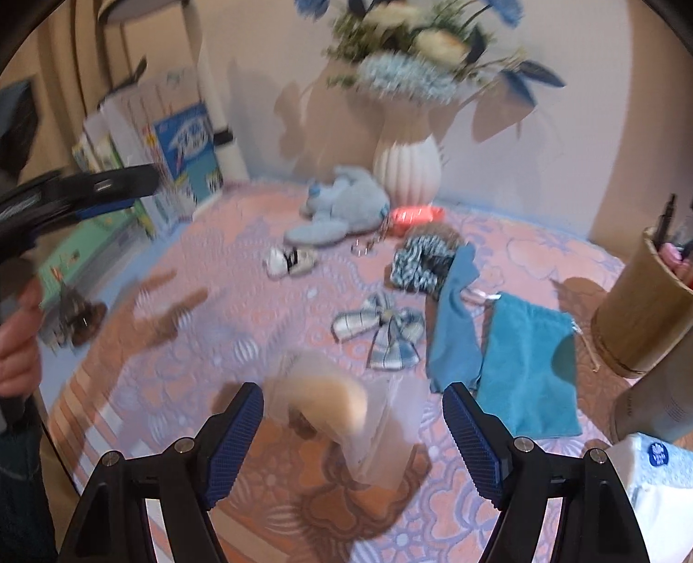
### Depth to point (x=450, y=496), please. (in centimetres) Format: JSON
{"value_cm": 13.5}

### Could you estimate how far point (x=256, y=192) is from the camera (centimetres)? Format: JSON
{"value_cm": 44.3}

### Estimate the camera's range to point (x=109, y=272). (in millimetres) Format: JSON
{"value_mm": 381}

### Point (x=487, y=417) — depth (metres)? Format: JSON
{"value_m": 0.079}

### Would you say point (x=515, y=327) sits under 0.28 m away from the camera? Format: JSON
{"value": true}

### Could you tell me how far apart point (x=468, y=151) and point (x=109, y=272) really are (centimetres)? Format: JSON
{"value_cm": 61.8}

